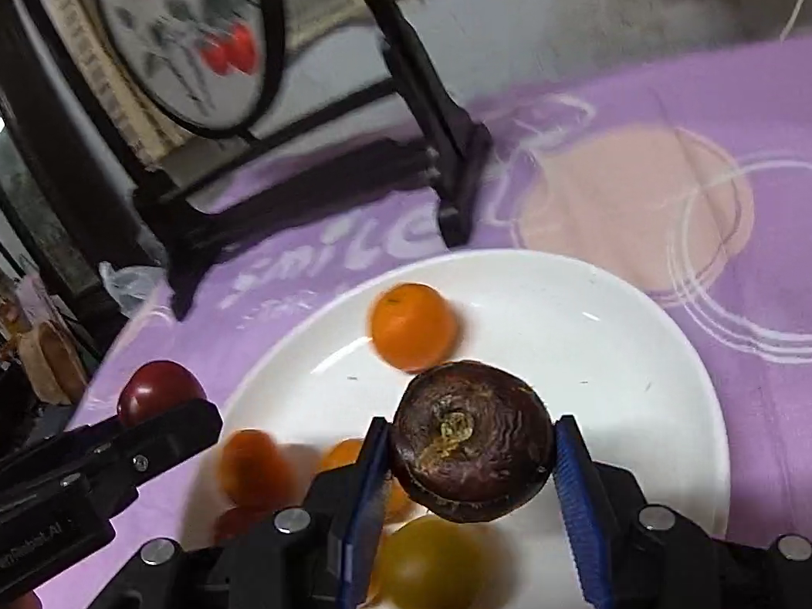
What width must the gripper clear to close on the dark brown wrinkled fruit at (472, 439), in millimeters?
40 millimeters

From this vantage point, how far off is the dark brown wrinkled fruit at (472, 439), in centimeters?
10.5 centimeters

